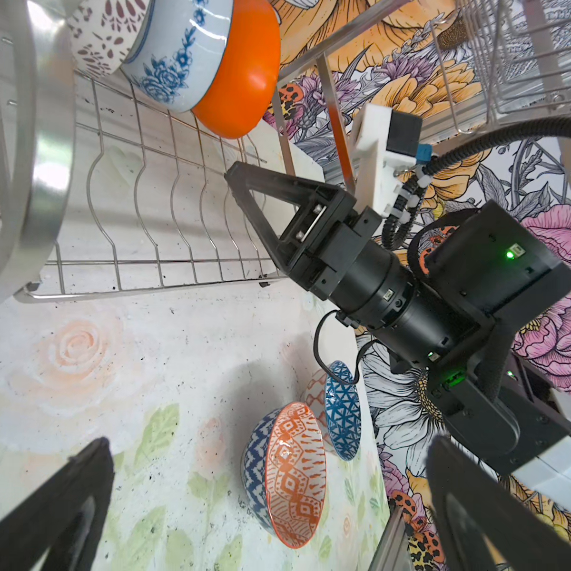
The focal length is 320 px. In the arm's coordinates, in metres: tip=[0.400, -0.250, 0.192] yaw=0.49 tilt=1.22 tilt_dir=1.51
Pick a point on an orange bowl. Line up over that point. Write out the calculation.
Orange bowl: pixel (231, 110)
Going straight down, the gripper lands at: (15, 456)
Offset right in the picture ~ 0.032 m
Offset up in the picture ~ 0.217 m
Picture right, in the arm's axes = (cos(yaw), sin(yaw)) = (cos(0.49), sin(0.49)) = (0.882, 0.471)
Picture up, in the arm's axes = (-sin(yaw), cos(yaw)) = (-0.471, 0.882)
Move = offset right * picture right + offset up * picture up = 0.032 * (0.882, 0.471) + 0.217 * (-0.471, 0.882) = (-0.074, 0.206) m
Goal = tip + move = (0.400, -0.250) + (-0.074, 0.206) = (0.326, -0.044) m
Distance to move = sqrt((-0.074)**2 + 0.206**2) = 0.219 m
Already lined up (within 0.02 m)? 0.219 >= 0.02, so no
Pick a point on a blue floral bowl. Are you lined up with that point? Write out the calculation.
Blue floral bowl: pixel (170, 66)
Going straight down, the gripper lands at: (15, 456)
Offset right in the picture ~ -0.016 m, ignoring height (the point only appears right of the landing spot because of the viewpoint)
Offset up in the picture ~ 0.215 m
Picture right, in the arm's axes = (cos(yaw), sin(yaw)) = (cos(0.49), sin(0.49)) = (0.882, 0.471)
Picture up, in the arm's axes = (-sin(yaw), cos(yaw)) = (-0.471, 0.882)
Move = offset right * picture right + offset up * picture up = -0.016 * (0.882, 0.471) + 0.215 * (-0.471, 0.882) = (-0.115, 0.182) m
Goal = tip + move = (0.400, -0.250) + (-0.115, 0.182) = (0.285, -0.068) m
Distance to move = sqrt((-0.115)**2 + 0.182**2) = 0.215 m
Lined up (within 0.02 m)? 0.215 >= 0.02, so no
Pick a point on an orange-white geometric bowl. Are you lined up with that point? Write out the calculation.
Orange-white geometric bowl: pixel (284, 468)
Going straight down, the gripper lands at: (15, 456)
Offset right in the picture ~ 0.262 m
Offset up in the picture ~ -0.017 m
Picture right, in the arm's axes = (cos(yaw), sin(yaw)) = (cos(0.49), sin(0.49)) = (0.882, 0.471)
Picture up, in the arm's axes = (-sin(yaw), cos(yaw)) = (-0.471, 0.882)
Move = offset right * picture right + offset up * picture up = 0.262 * (0.882, 0.471) + (-0.017) * (-0.471, 0.882) = (0.239, 0.108) m
Goal = tip + move = (0.400, -0.250) + (0.239, 0.108) = (0.639, -0.142) m
Distance to move = sqrt(0.239**2 + 0.108**2) = 0.262 m
Lined up (within 0.02 m)? 0.262 >= 0.02, so no
